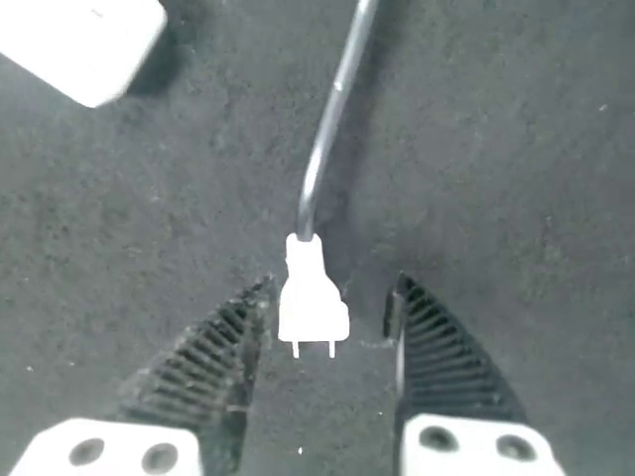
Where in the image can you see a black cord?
(332, 110)

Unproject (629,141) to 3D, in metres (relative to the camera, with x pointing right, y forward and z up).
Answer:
(0.096, 0.136, 0.027)

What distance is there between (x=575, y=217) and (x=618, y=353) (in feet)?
0.20

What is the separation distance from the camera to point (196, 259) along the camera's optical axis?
14.9 cm

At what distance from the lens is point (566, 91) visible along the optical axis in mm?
130

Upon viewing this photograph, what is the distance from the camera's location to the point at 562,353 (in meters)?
0.17

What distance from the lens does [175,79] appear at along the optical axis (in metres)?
0.13

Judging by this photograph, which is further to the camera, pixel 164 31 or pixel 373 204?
pixel 373 204

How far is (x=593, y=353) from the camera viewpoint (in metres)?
0.17

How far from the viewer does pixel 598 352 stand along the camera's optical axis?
0.550 feet

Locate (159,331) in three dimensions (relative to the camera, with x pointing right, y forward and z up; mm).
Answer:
(-54, 160, -36)

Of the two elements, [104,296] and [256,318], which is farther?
[104,296]

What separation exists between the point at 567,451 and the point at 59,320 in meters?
0.20

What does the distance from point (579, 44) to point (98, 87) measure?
0.422 feet

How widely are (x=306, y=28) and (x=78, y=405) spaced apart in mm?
157

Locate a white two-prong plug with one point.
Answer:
(313,302)

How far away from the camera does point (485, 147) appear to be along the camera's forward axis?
0.447ft

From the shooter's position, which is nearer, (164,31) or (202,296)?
(164,31)

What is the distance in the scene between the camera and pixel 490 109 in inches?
5.19
